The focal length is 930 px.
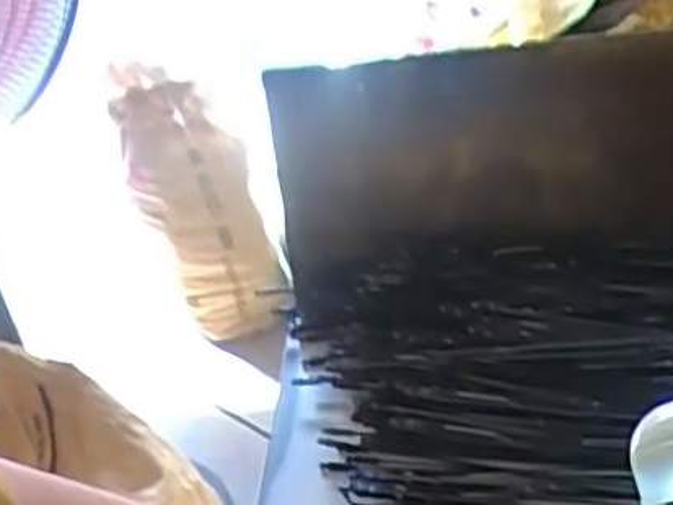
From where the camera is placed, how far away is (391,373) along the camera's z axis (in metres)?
0.504

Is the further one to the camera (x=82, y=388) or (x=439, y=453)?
(x=82, y=388)

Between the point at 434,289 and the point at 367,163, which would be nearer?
the point at 434,289

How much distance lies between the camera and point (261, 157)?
70.70 inches

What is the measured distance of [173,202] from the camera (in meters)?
1.936

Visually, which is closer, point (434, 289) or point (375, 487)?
point (375, 487)

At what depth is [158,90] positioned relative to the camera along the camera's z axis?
183.1 cm

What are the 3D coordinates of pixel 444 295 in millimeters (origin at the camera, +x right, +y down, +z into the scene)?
(62, 25, 539)

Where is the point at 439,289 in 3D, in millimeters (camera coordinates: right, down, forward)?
(60, 21, 545)

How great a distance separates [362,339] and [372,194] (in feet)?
0.561

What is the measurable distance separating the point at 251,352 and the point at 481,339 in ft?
4.952

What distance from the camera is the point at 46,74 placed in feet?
3.495

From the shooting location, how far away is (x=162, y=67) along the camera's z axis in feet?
6.156

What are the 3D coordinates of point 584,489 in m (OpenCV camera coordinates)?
(0.114, 0.109, 0.431)

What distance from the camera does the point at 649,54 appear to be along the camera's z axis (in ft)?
1.815

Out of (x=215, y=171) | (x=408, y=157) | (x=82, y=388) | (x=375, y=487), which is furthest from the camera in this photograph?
(x=215, y=171)

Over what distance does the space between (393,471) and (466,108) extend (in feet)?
0.862

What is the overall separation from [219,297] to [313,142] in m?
1.403

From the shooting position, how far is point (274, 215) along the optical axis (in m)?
1.859

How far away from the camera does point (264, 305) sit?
194.0cm

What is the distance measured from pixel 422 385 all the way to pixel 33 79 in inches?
28.90

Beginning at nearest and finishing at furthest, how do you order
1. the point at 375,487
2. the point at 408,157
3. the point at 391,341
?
1. the point at 375,487
2. the point at 391,341
3. the point at 408,157

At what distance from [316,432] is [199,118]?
1419 millimetres
